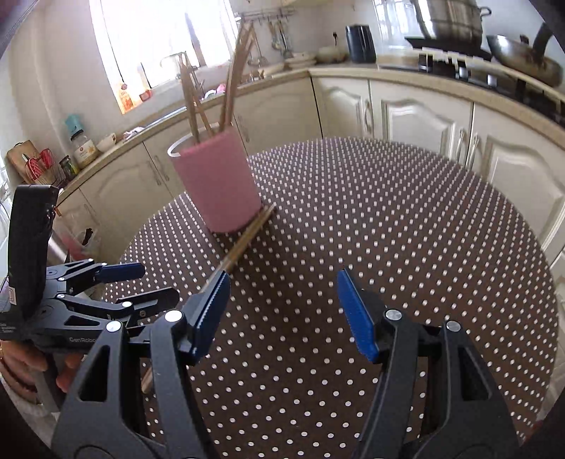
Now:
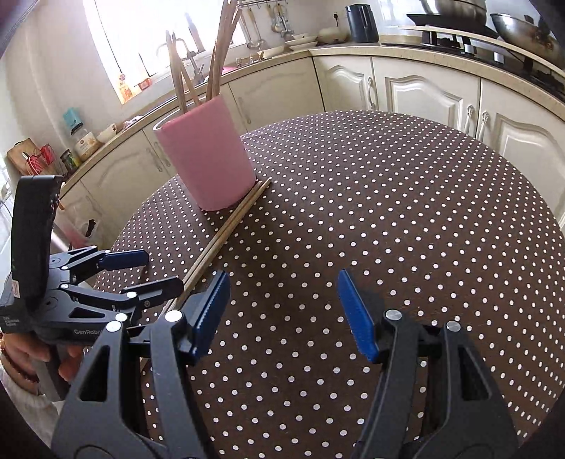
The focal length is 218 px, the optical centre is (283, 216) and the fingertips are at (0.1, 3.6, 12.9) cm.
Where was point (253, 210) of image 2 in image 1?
[261, 234]
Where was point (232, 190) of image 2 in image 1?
[240, 215]
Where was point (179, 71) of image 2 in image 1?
[192, 100]
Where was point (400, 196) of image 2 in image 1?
[392, 224]
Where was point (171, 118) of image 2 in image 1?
[184, 145]
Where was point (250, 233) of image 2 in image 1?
[258, 255]
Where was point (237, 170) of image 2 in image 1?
[246, 197]
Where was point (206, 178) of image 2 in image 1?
[218, 204]
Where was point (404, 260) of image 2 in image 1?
[394, 280]
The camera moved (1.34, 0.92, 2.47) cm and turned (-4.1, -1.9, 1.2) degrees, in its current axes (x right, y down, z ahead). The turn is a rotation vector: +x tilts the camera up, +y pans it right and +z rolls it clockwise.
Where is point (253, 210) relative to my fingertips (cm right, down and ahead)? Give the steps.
Match in image 1: (261, 234)
Lens distortion: too large to triangulate
Estimated depth ~ 22.2 cm
Right of the camera = (x - centre x) * depth / focal length = (253 - 283) * 22.2 / 218 = -3.1 cm
Down from the camera = (y - centre y) * depth / focal length = (210 - 216) * 22.2 / 218 = -0.6 cm
From the fingertips = (right, down, depth) - fingertips = (-3.1, -0.6, 22.2) - (0.1, 3.6, 12.9) = (-3.2, -4.2, 9.3) cm
Between the fingers? no
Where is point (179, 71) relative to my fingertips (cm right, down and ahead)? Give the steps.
Match in image 1: (192, 100)
Lens distortion: too large to triangulate
Estimated depth ~ 18.6 cm
Right of the camera ~ -12.0 cm
Down from the camera ~ -16.6 cm
From the fingertips = (right, down, depth) - fingertips = (-12.0, -16.6, 18.6) - (0.1, 3.6, 12.9) = (-12.1, -20.2, 5.7) cm
Between the fingers? no
